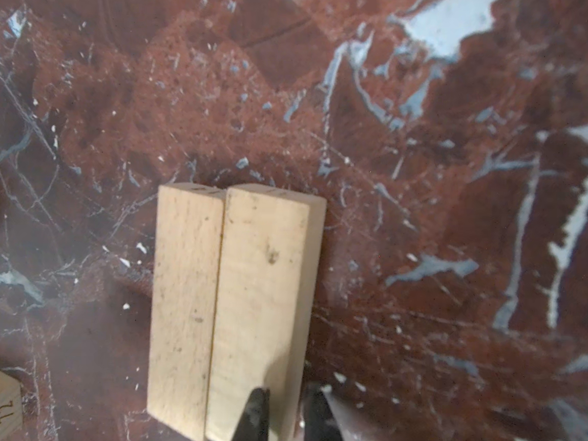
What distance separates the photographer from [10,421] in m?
0.18

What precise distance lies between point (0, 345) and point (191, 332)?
152 mm

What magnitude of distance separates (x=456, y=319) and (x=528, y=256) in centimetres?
2.2

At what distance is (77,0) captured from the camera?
0.418 ft

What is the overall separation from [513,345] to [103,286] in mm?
144

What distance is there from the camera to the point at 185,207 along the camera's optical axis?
0.334 feet

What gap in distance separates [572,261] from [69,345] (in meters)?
0.19

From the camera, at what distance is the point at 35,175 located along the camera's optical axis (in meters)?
0.15

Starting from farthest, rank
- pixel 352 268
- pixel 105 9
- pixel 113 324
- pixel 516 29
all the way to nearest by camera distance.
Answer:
pixel 113 324, pixel 105 9, pixel 352 268, pixel 516 29

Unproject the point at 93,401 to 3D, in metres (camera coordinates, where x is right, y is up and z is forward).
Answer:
(-0.090, -0.076, 0.156)

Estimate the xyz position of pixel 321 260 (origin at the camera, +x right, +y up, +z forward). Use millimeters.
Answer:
(8, -11, 102)

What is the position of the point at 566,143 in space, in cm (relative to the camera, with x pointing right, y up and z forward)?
(5.8, 1.6, 7.6)

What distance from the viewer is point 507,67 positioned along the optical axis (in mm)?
78

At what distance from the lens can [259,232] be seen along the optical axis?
0.09m

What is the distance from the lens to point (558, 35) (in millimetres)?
74

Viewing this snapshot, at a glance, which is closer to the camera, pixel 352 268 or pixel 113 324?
pixel 352 268

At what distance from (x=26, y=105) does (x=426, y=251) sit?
0.17 metres

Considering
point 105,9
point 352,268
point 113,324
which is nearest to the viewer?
point 352,268

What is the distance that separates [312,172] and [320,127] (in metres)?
0.01

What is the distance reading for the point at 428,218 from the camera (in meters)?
0.09

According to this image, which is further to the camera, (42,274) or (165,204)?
(42,274)

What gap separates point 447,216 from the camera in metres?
0.09

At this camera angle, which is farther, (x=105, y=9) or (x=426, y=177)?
(x=105, y=9)
